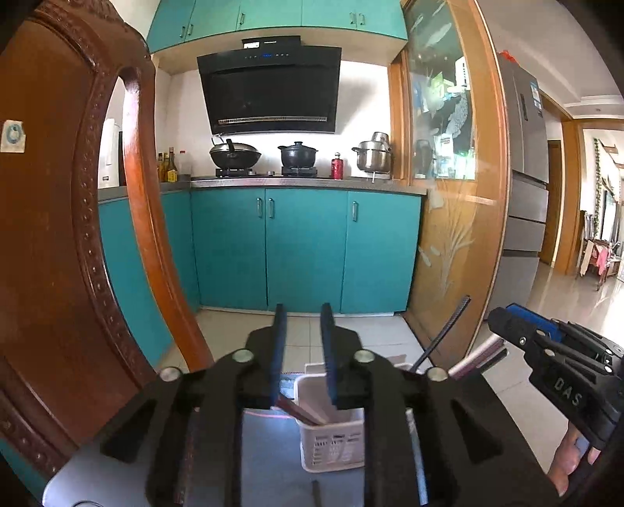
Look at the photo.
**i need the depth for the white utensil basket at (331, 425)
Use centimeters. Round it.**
about 18 cm

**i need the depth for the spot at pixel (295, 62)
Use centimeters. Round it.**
about 110 cm

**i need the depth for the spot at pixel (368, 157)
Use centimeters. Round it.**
about 145 cm

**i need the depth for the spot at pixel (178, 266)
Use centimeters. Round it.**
about 107 cm

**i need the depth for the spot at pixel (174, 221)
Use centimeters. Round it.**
about 102 cm

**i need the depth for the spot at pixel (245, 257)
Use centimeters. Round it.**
about 126 cm

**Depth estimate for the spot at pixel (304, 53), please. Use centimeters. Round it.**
about 104 cm

